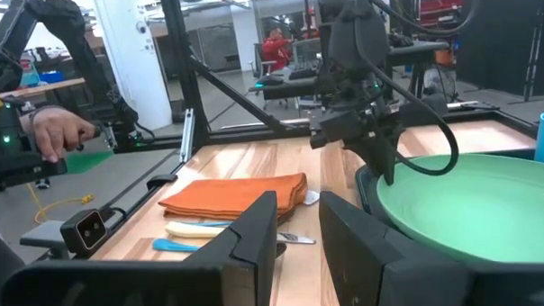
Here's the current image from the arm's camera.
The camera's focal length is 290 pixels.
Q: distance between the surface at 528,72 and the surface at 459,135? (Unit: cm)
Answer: 387.8 centimeters
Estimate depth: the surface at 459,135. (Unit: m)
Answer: 0.625 meters
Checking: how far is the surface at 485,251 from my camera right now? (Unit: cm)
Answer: 30.6 centimeters
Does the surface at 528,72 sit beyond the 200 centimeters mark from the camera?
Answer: Yes
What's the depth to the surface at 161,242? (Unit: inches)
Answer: 16.3 inches
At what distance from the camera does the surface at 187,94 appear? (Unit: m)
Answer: 0.754 meters
